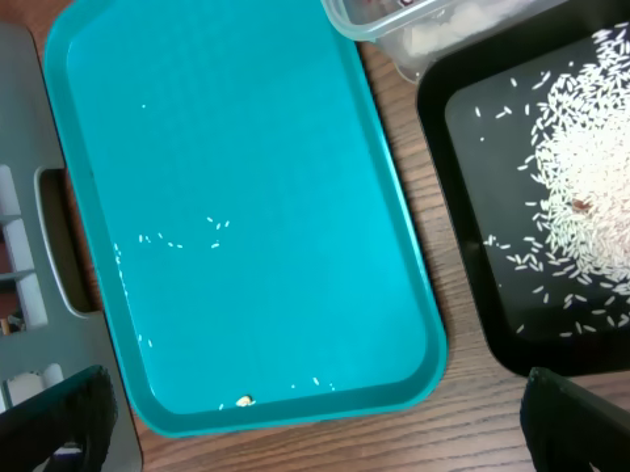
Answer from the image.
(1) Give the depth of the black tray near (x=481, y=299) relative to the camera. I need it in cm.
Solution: 26.6 cm
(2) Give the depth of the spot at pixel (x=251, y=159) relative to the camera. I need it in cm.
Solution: 33.9 cm
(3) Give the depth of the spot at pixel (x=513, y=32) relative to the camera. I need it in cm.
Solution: 22.6 cm
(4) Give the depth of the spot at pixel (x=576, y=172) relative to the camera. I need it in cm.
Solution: 24.6 cm
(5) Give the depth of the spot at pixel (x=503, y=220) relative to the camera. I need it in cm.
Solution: 26.6 cm
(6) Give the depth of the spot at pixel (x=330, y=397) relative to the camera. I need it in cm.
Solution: 32.3 cm
